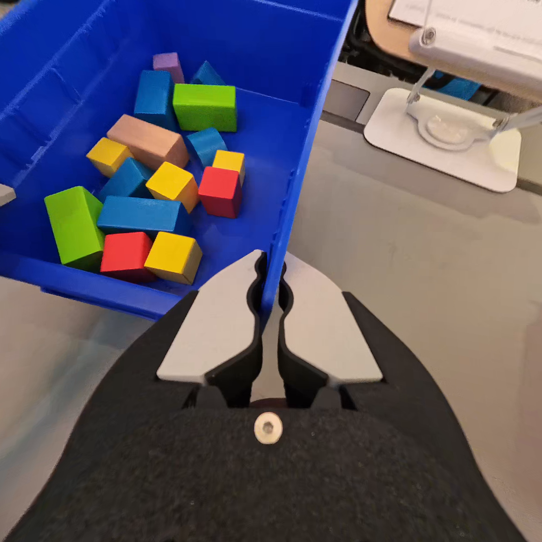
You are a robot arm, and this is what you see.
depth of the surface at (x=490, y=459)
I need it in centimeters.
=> About 19.4 cm
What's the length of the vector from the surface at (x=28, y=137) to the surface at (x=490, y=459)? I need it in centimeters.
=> About 44.2 cm
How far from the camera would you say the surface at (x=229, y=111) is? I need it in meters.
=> About 0.225 m
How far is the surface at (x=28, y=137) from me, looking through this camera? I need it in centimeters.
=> About 16.2 cm
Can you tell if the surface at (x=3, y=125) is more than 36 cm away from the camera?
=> Nope
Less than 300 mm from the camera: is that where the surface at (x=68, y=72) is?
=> Yep
